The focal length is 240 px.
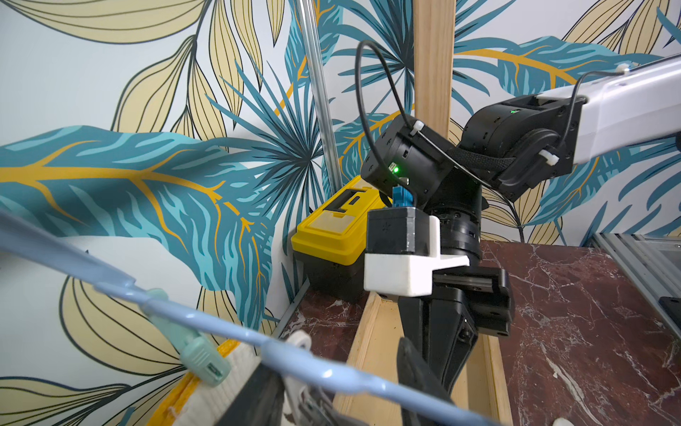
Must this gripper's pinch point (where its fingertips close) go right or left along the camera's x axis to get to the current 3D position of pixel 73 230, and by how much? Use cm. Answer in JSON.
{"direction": "left", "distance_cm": 29.7}

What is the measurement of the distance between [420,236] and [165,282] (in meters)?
0.385

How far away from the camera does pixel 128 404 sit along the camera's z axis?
31.2 cm

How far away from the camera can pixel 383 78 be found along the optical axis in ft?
2.148

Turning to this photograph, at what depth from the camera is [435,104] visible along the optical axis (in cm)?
32.4

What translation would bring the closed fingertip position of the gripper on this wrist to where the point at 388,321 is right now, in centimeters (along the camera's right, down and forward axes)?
(10.4, 17.1, 42.2)

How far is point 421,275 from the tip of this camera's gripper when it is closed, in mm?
61

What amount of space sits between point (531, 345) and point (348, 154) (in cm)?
63.3

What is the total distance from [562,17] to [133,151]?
79.9 cm

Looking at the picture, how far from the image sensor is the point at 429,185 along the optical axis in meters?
0.221

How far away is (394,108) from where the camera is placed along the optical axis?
2.230 ft

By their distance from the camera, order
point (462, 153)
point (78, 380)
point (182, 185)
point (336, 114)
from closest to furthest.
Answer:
point (462, 153) → point (78, 380) → point (182, 185) → point (336, 114)

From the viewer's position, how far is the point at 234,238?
0.470 m

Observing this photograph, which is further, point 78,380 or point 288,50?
point 288,50

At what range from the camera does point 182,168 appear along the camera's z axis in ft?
1.232

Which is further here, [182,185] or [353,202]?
[353,202]

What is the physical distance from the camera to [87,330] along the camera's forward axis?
27.5cm

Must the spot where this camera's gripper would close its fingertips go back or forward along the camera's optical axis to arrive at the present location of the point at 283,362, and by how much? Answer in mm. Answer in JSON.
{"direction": "back", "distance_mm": 20}

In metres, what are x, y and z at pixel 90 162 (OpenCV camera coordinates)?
(-0.291, -0.054, 0.277)

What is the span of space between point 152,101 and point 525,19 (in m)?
0.715

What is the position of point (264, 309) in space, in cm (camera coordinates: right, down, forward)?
(-17.5, 21.0, 55.1)

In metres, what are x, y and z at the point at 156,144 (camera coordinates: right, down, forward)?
(-0.264, -0.090, 0.341)

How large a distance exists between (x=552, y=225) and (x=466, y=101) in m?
0.415

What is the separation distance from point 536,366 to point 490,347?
9.7 centimetres

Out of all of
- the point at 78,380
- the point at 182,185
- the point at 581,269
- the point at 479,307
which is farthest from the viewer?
the point at 581,269

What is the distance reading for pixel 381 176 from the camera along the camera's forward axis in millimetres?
215

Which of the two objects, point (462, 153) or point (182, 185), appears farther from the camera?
point (182, 185)
